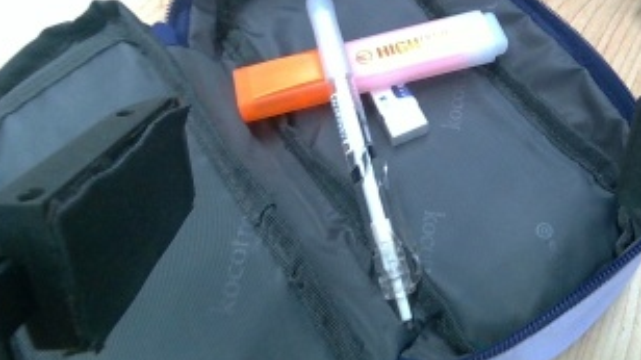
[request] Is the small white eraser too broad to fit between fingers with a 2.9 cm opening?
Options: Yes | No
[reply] No
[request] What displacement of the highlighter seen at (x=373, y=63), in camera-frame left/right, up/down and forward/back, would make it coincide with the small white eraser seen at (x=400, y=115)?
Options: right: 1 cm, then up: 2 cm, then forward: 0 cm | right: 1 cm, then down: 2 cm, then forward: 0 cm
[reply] right: 1 cm, then down: 2 cm, then forward: 0 cm
